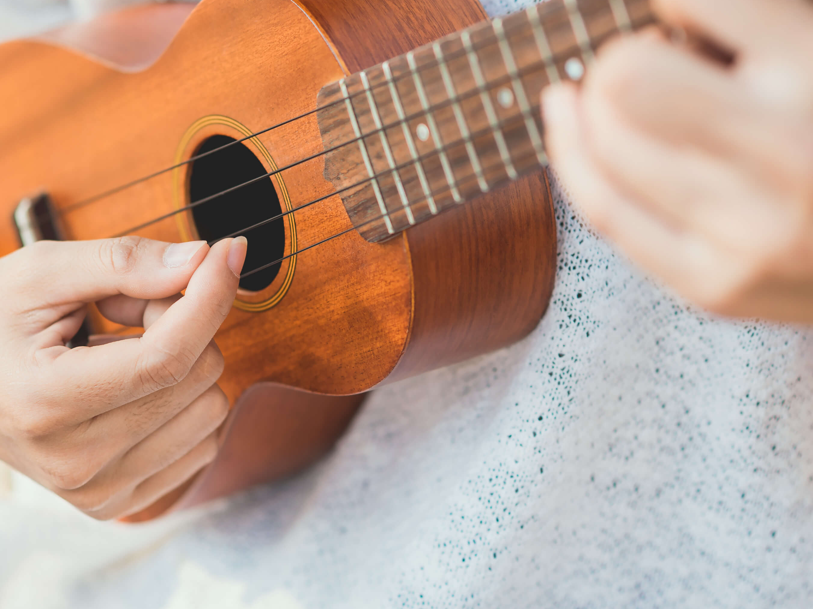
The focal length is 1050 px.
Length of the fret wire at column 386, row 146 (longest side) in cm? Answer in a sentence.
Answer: That's around 5.0 cm.
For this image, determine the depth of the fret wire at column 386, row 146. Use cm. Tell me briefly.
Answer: Somewhere near 33.1 cm.
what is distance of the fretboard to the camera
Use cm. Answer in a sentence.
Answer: The camera is 30.1 cm from the fretboard.
